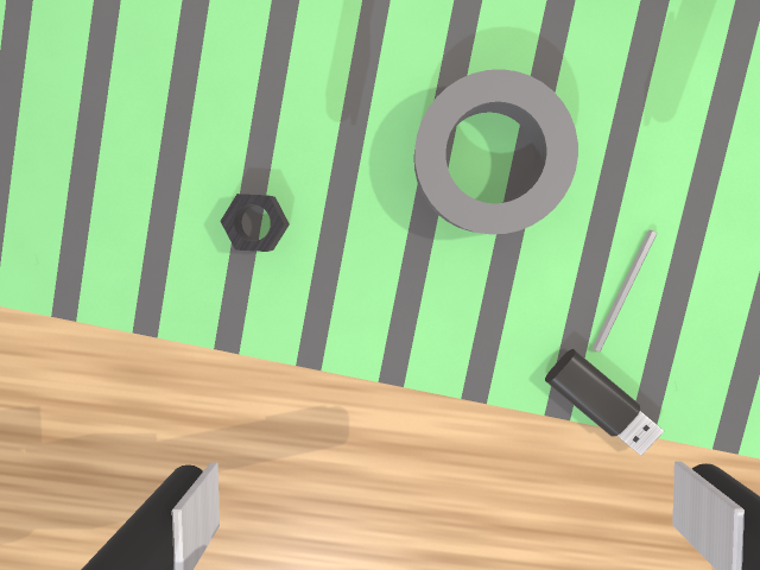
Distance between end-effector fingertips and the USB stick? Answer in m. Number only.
0.109
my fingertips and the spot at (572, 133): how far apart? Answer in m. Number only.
0.123
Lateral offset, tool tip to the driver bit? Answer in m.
right: 0.071
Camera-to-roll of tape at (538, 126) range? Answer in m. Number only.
0.193
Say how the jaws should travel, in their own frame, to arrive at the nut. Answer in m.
left: 0.065, then up: 0.057, then forward: 0.092
